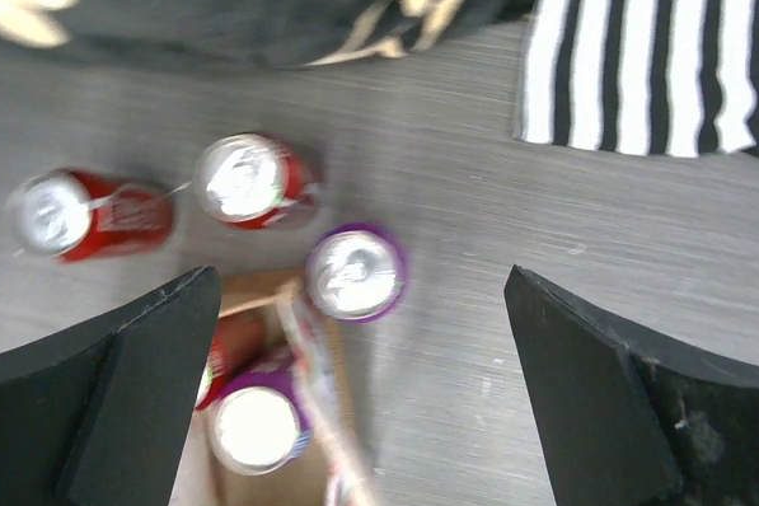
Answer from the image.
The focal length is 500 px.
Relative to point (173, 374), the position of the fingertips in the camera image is higher.
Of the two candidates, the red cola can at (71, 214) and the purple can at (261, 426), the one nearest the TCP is the purple can.
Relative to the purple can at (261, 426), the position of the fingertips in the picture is higher.
